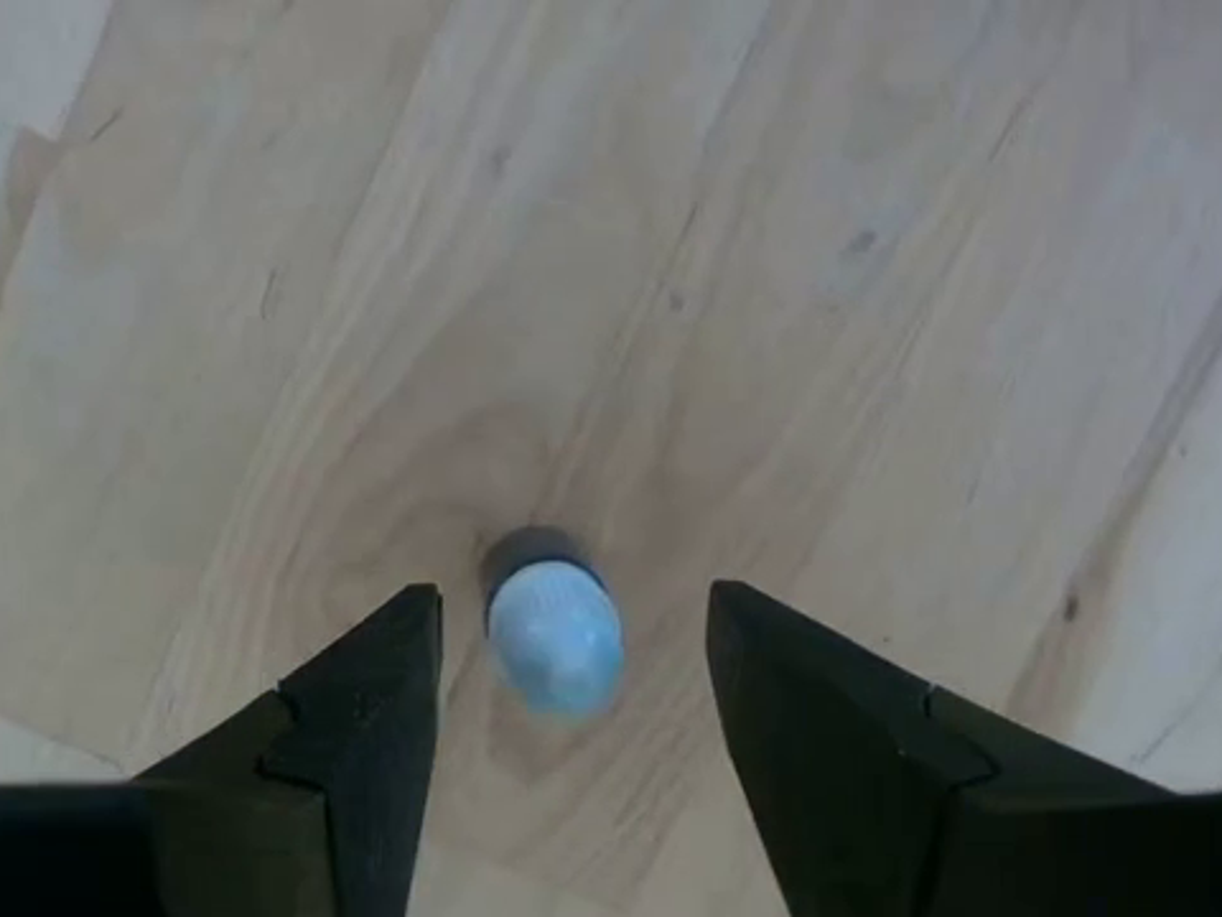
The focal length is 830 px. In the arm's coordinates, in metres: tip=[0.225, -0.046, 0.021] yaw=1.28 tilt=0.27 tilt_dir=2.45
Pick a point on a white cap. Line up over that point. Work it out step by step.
White cap: at (553, 635)
Where the gripper would land: (563, 604)
Error right in the picture ≈ -0.002 m
Error up in the picture ≈ -0.004 m
Picture right, in the arm's axes = (cos(yaw), sin(yaw)) = (cos(1.28), sin(1.28)) = (0.287, 0.958)
Picture up, in the arm's axes = (-sin(yaw), cos(yaw)) = (-0.958, 0.287)
Move = error right · picture right + error up · picture up = -0.002 · (0.287, 0.958) + (-0.004) · (-0.958, 0.287) = (0.003, -0.003) m
New position = tip + move = (0.225, -0.046) + (0.003, -0.003) = (0.228, -0.049) m
Distance to move = √(0.003² + (-0.003)²) = 0.004 m
Lined up to begin with (within 0.02 m)? 0.004 < 0.02, so yes
